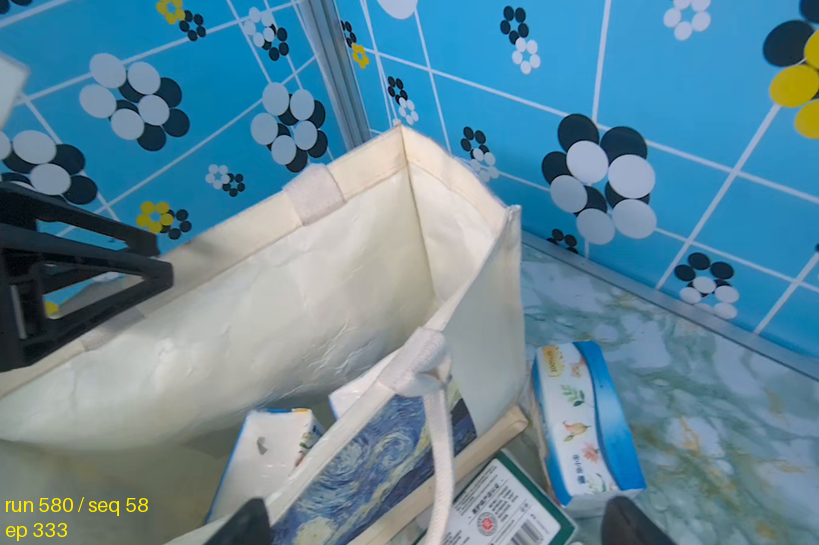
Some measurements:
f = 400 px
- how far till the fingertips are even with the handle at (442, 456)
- 11 cm
